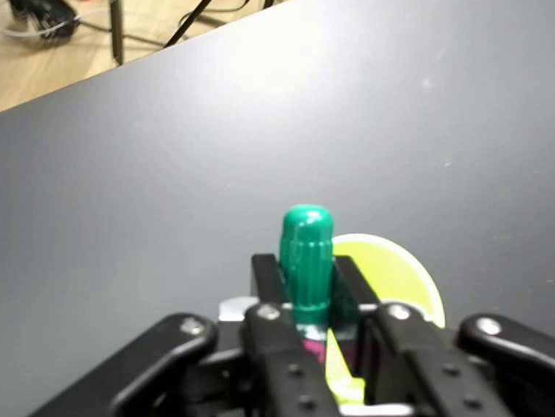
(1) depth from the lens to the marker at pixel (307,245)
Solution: 16.2 centimeters.
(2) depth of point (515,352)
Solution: 11.7 centimeters.
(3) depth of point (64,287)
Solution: 34.1 centimeters.
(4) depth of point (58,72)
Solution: 124.1 centimeters.
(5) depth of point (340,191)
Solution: 41.7 centimeters.
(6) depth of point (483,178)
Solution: 45.2 centimeters.
